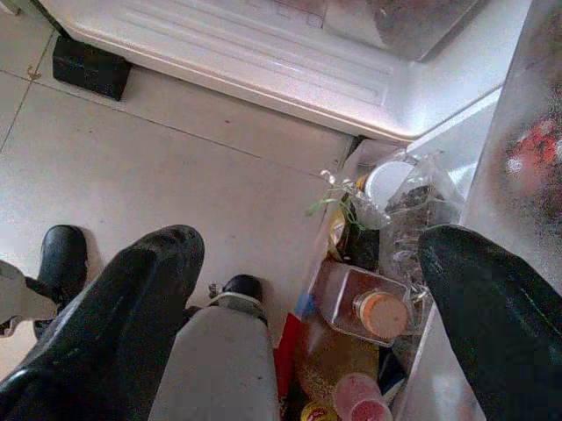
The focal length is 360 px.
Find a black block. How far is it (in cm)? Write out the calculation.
Position in the image: (90, 66)
Endpoints: (82, 88), (96, 48)
Size in pixels = sqrt((96 - 82)^2 + (88 - 48)^2) = 42 px
True size ≈ 7.2 cm
Depth = focal length * true size / size in pixels = 360 * 7.2 / 42 = 61.7 cm
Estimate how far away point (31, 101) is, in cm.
61.8
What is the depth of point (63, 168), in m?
0.615
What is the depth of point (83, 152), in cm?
61.8
